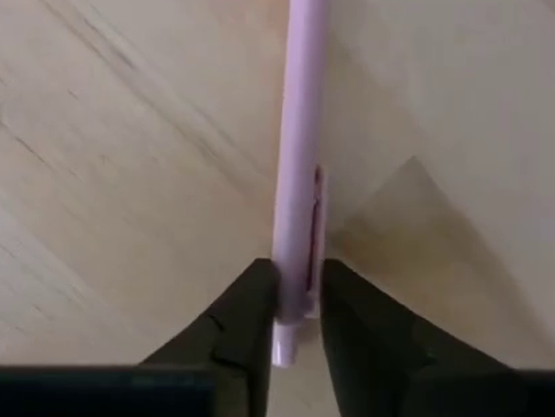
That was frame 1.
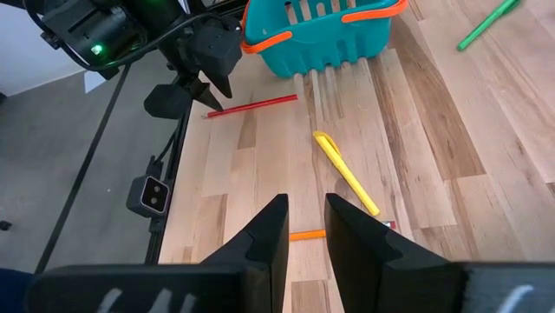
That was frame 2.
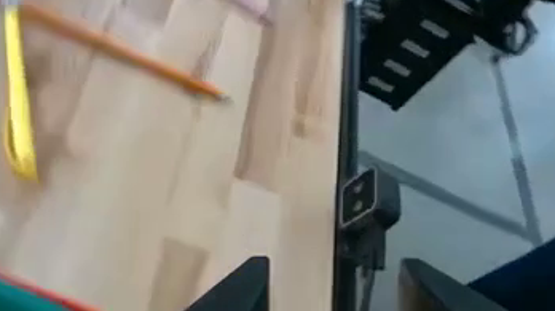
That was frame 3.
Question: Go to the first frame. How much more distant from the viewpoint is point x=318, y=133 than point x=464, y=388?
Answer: 5.8 cm

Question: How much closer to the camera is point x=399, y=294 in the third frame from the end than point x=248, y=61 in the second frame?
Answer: 41.5 cm

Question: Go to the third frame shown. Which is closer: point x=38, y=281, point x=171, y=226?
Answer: point x=38, y=281

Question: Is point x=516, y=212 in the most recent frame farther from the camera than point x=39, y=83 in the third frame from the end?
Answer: yes

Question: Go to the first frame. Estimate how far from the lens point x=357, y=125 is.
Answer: 11.0 cm

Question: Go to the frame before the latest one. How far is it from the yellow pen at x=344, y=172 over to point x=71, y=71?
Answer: 330.1 cm

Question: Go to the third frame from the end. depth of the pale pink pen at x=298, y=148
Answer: 10.1 cm

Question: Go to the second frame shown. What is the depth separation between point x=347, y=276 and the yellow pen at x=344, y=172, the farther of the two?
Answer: 26.1 cm

